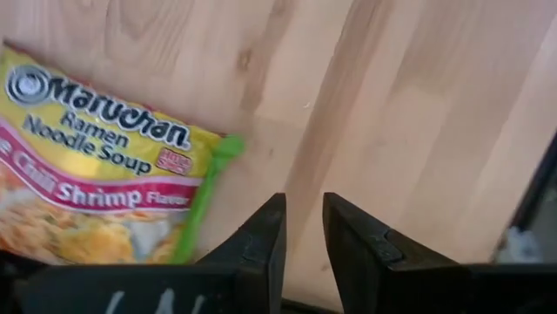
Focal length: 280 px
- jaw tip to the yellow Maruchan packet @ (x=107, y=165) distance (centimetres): 11.0
